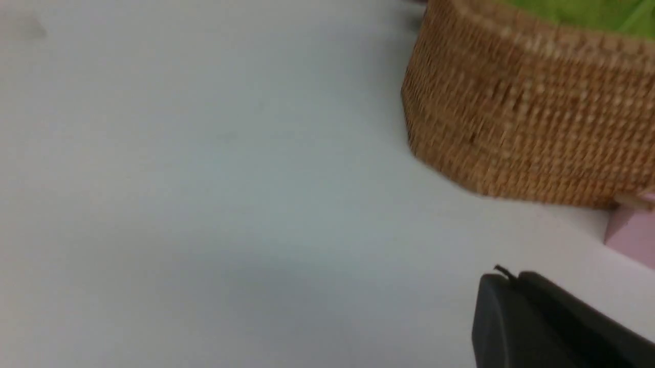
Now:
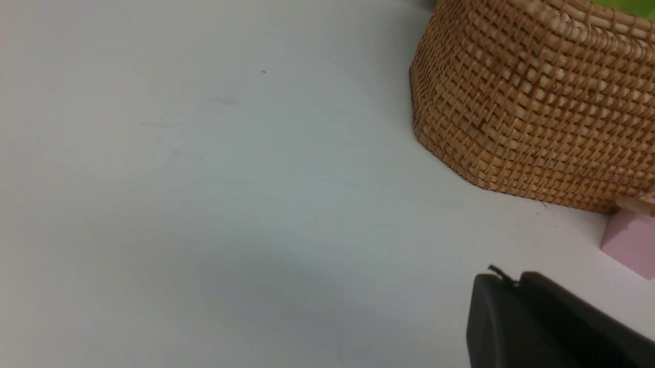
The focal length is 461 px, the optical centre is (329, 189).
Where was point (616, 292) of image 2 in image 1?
[622, 286]
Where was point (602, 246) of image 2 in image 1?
[605, 241]
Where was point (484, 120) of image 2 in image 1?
[474, 135]
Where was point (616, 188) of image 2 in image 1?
[614, 186]
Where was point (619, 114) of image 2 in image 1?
[605, 119]
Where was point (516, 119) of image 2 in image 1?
[504, 132]
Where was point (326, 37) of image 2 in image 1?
[320, 64]
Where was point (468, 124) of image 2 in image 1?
[460, 139]
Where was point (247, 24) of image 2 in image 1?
[244, 63]
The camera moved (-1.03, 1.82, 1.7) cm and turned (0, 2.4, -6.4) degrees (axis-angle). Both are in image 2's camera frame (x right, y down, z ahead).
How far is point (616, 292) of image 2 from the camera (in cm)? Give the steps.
Same point in image 1: (622, 286)
Lens distortion: small
Corrected for the turn = (622, 286) rotated by (0, -2.4, 6.4) degrees = (583, 314)
Parallax in x = 583 - 616 = -33 px
Pixels from centre = 583 - 329 = 254 px
Depth = (focal length * move right - pixels from centre * move ahead) / parallax = (461 * (-1.03) - 254 * 1.7) / (-33) = (-474.83 - 431.8) / (-33) = -906.63 / (-33) = 27.5 cm
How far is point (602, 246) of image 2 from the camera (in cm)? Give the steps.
Same point in image 1: (605, 241)
Lens distortion: small
Corrected for the turn = (605, 241) rotated by (0, -2.4, 6.4) degrees = (572, 268)
Parallax in x = 572 - 602 = -30 px
Pixels from centre = 572 - 329 = 243 px
Depth = (focal length * move right - pixels from centre * move ahead) / parallax = (461 * (-1.03) - 243 * 1.7) / (-30) = (-474.83 - 413.1) / (-30) = -887.93 / (-30) = 29.6 cm
